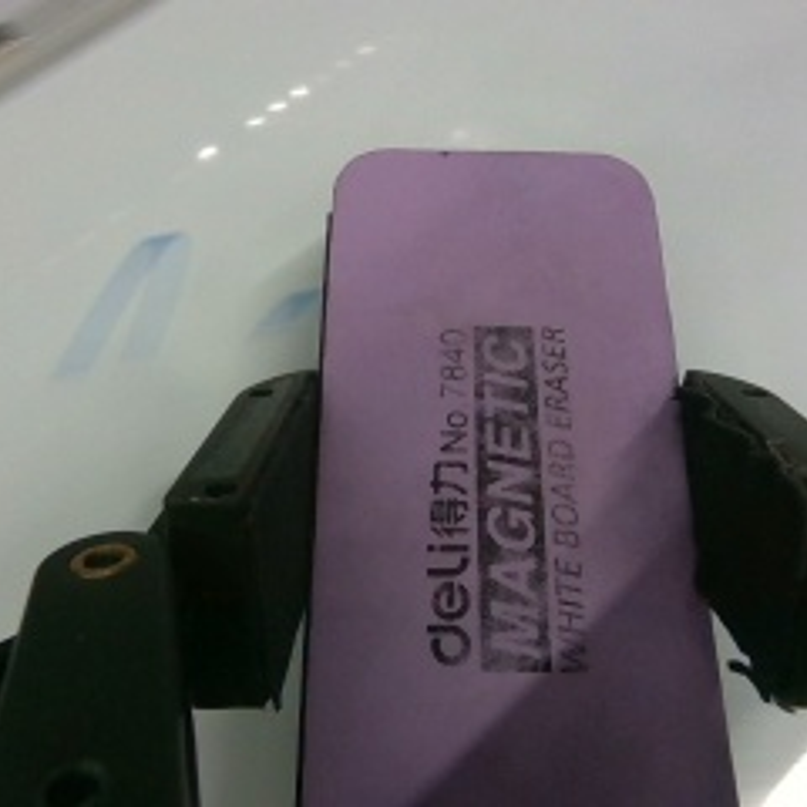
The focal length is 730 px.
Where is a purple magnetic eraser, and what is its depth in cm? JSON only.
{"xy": [512, 664], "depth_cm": 7.9}
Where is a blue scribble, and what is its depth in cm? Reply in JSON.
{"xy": [149, 270], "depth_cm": 14.5}
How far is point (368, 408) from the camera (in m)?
0.090
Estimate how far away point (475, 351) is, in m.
0.094
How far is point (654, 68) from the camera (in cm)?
16.2
